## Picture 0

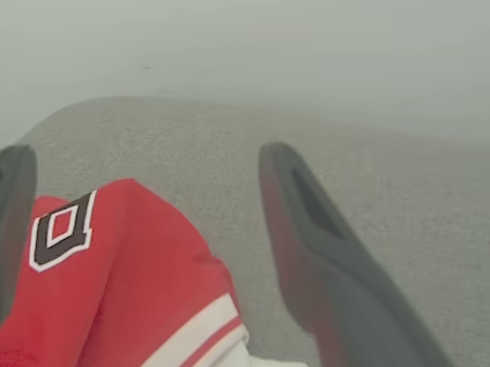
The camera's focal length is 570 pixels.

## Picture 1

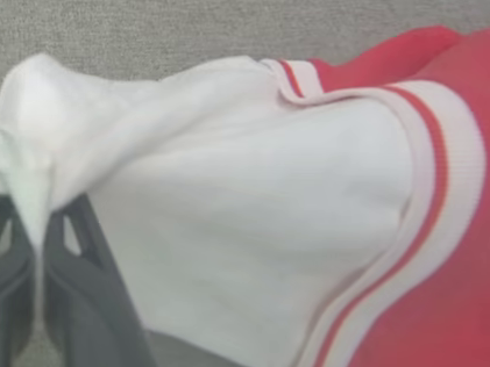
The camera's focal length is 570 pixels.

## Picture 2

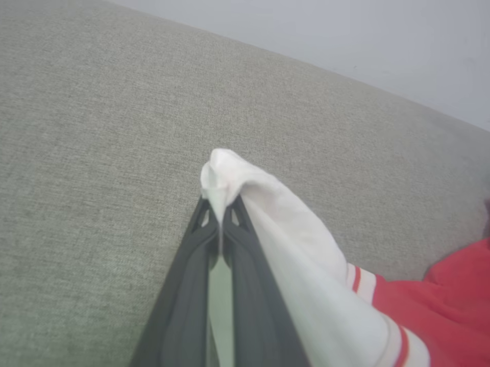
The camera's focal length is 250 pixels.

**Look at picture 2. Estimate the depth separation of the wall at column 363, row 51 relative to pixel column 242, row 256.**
About 46.4 cm.

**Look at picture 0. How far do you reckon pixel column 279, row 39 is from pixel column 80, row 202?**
About 39.2 cm.

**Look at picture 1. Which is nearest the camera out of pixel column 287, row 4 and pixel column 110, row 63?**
Pixel column 110, row 63.

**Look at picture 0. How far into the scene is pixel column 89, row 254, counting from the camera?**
About 23.9 cm.

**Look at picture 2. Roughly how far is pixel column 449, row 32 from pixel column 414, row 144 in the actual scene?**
About 40.1 cm.

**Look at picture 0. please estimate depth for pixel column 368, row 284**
About 7.7 cm.

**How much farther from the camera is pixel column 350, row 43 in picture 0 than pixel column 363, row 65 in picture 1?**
34.8 cm.

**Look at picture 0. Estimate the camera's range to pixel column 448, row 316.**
About 31.0 cm.

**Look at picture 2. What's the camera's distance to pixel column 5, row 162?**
About 13.4 cm.

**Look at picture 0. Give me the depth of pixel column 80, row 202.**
About 26.1 cm.

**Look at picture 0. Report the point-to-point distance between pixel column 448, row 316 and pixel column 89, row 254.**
About 18.6 cm.

